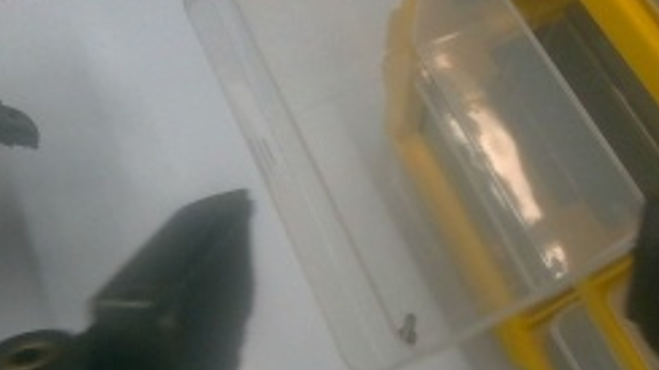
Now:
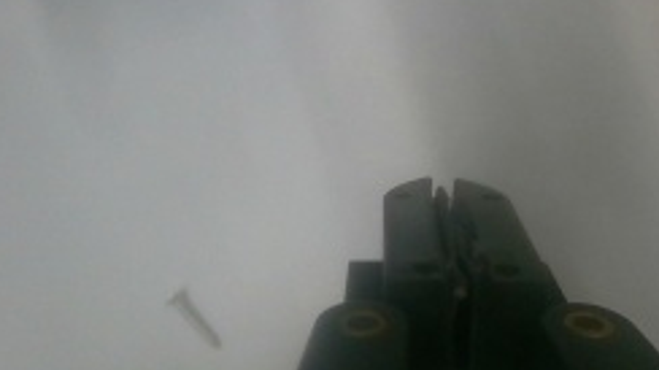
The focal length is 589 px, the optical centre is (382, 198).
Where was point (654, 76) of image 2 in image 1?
out of view
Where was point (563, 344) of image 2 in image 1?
on the gripper
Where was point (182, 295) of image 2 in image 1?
out of view
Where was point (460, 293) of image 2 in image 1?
on the gripper
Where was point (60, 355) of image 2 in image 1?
out of view
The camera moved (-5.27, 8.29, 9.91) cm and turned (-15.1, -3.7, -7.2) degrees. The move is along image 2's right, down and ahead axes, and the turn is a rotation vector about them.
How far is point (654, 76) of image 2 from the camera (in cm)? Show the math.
In image 1: out of view, so can't triangulate
Estimated depth ≈ 22.3 cm
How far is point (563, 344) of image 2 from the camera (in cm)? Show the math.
In image 1: it moves with the camera, so can't triangulate
Estimated depth ≈ 6.9 cm
